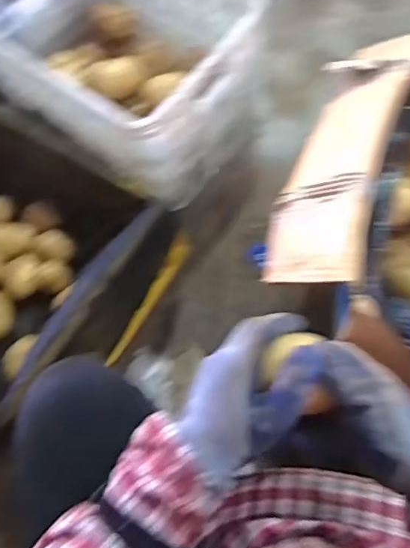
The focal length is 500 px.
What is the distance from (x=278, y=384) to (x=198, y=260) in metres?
0.595

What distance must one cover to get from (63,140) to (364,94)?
55.5cm

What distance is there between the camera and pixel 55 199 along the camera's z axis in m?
0.946

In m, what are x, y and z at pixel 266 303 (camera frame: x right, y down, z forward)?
(0.116, 0.051, 0.945)

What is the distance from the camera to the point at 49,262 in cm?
94.1

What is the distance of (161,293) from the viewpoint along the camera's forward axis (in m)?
0.954

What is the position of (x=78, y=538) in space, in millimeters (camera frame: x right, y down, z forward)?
(-90, 186, 392)

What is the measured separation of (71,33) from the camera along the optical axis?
1040 mm

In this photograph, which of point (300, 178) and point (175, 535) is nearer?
point (175, 535)

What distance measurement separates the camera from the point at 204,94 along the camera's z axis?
0.836 metres

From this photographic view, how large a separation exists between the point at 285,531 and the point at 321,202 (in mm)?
369

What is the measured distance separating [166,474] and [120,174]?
0.696 metres

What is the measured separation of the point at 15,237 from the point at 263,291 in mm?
479

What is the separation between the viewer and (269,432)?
0.410m

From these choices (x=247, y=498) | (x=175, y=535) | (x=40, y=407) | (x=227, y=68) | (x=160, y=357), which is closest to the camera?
(x=175, y=535)

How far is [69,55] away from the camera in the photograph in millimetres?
1042

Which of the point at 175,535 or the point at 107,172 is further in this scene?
the point at 107,172

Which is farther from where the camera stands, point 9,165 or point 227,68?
point 9,165

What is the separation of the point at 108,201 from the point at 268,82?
44.5cm

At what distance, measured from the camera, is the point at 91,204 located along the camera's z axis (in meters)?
0.895

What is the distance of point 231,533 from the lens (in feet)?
1.761

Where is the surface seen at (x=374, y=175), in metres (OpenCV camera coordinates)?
(0.222, -0.131, 0.635)

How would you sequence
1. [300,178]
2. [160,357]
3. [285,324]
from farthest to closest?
[160,357] > [300,178] > [285,324]
